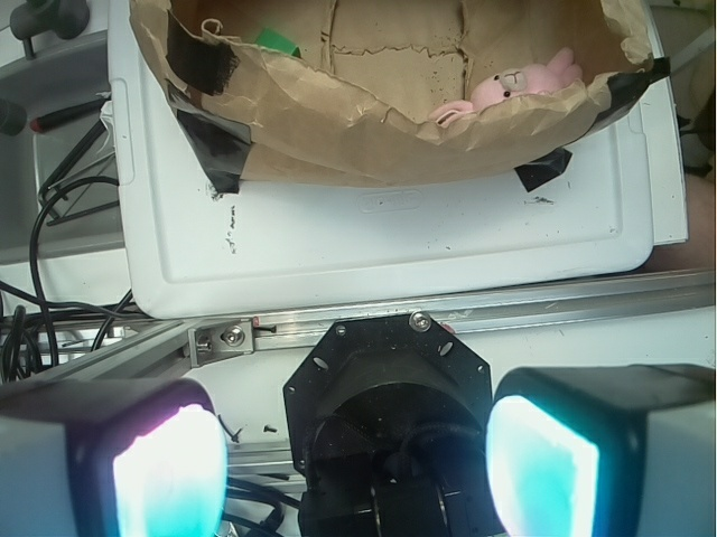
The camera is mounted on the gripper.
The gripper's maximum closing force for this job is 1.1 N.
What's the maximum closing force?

The maximum closing force is 1.1 N.

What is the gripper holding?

The gripper isn't holding anything.

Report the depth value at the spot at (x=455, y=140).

About 14.3 centimetres

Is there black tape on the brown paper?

Yes, there is.

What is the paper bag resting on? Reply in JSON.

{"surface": "white plastic lid or tray"}

